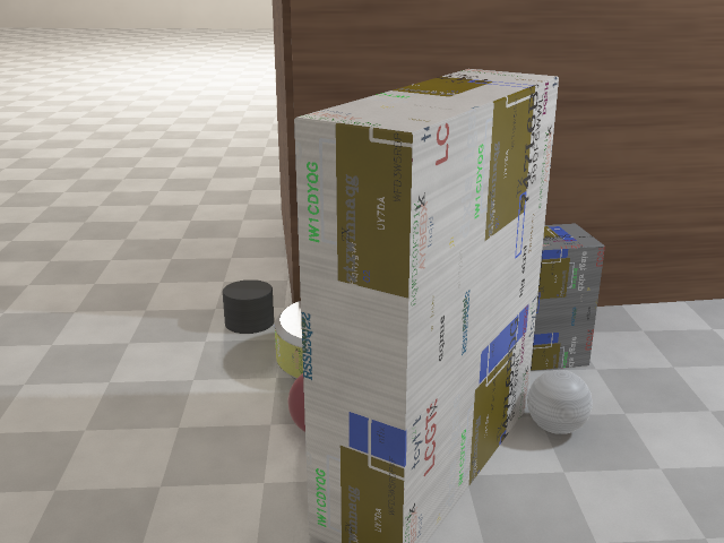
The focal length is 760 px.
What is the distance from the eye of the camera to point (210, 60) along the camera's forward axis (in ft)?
6.914

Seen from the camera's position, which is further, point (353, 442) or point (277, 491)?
point (277, 491)

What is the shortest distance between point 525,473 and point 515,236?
14.0cm

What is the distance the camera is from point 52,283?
695 millimetres

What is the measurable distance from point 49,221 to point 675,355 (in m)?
0.662

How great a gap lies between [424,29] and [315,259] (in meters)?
0.276

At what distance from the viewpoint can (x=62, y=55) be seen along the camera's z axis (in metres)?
2.179

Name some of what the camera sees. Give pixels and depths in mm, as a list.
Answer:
- cylinder (248, 307): 594 mm
- ball (559, 402): 454 mm
- box (417, 293): 316 mm

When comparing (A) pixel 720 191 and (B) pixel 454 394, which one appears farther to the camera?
(A) pixel 720 191

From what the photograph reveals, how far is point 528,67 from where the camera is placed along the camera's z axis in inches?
22.04

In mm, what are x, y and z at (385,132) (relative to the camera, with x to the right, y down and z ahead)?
(9, -53, 290)

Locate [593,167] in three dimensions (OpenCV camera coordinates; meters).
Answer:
(0.184, -0.082, 0.598)

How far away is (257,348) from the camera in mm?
580

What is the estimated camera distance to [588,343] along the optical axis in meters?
0.546

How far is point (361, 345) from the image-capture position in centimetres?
33.2

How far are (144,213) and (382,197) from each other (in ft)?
2.089

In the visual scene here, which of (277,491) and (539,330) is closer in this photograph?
(277,491)

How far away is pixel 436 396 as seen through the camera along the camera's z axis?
35.7cm
